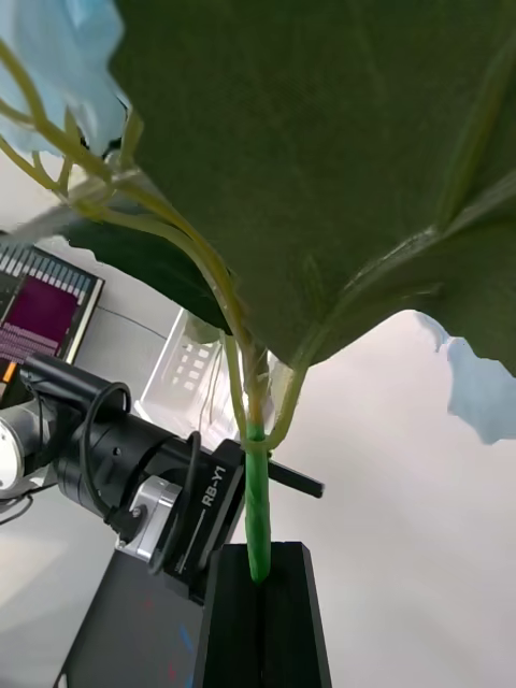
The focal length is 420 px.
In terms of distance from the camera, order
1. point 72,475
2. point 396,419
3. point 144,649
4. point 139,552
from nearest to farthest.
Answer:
point 139,552 → point 72,475 → point 396,419 → point 144,649

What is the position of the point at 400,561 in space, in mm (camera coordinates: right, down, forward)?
(151, 221, 427)

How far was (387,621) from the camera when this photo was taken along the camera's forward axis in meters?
0.415

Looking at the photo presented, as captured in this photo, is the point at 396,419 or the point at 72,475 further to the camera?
the point at 396,419

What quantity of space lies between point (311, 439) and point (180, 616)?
5.731 feet

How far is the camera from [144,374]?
2355mm

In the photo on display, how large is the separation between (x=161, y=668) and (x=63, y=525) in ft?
3.198

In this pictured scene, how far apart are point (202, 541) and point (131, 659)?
2.366 m

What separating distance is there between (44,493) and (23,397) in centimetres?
78.0

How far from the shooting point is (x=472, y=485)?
0.398 metres

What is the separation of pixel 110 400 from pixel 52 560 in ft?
8.684

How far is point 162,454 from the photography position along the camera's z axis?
1.066 feet

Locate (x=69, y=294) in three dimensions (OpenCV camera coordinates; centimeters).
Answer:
(-90.1, -25.4, 207.0)

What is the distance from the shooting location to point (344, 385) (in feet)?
1.906

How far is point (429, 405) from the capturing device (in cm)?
46.5

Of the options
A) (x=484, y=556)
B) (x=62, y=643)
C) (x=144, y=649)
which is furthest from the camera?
(x=62, y=643)

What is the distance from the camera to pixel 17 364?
1.865m

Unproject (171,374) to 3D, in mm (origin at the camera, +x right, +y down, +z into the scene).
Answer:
(-169, 60, 879)

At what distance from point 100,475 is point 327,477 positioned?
316mm

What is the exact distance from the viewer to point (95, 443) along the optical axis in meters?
0.330

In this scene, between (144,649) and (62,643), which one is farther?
(62,643)

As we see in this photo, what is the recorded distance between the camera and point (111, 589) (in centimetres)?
252.4
